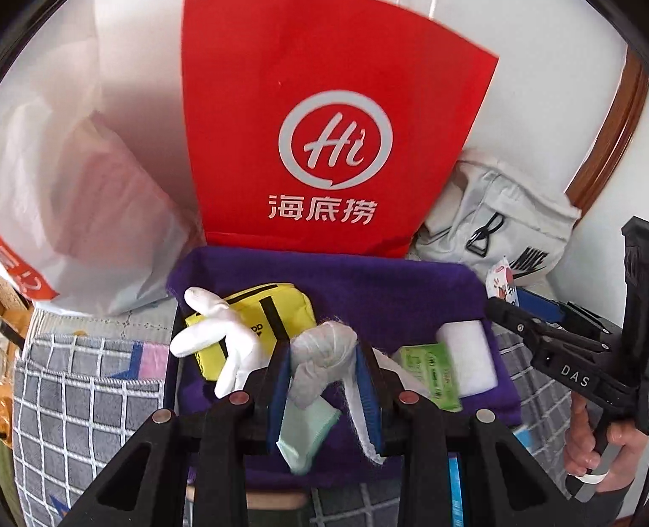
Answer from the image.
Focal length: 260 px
Tell me how far into the scene the spot at (204, 192) sits, measured from the camera. Report lengths in cm. Use a full sentence.
The depth of the spot at (204, 192) is 20.0cm.
the spot at (361, 311) further from lens than the spot at (278, 170)
yes
Between the spot at (387, 218) and the spot at (514, 339), which is further from where the shot was taken? Use a full sentence.
When the spot at (514, 339) and the spot at (387, 218) are compared by camera distance, the farther is the spot at (514, 339).
need distance the spot at (387, 218) to the spot at (311, 504)
Report lengths in cm. Use a full sentence.
Between the spot at (387, 218) and the spot at (311, 504), the distance is 26.8cm.
Looking at this photo, what's the depth of the spot at (361, 160) in cm? Use a full sentence.
The spot at (361, 160) lies at roughly 19.2cm from the camera.
Estimate the camera's range to the spot at (311, 504). Report lengths in cm. Use a full sentence.
Seen from the camera, the spot at (311, 504) lies at a depth of 14.1cm.
